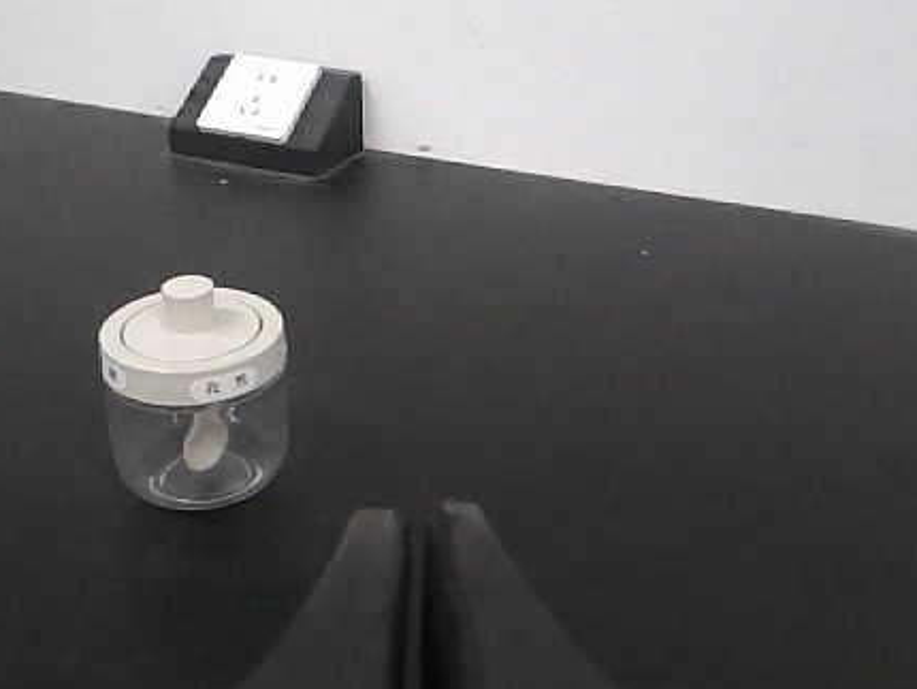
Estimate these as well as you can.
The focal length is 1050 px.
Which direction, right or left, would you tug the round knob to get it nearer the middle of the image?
right
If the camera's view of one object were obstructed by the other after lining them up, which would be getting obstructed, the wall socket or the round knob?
the wall socket
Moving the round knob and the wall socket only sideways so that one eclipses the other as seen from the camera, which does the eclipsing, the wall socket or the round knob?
the round knob
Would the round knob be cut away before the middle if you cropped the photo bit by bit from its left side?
yes
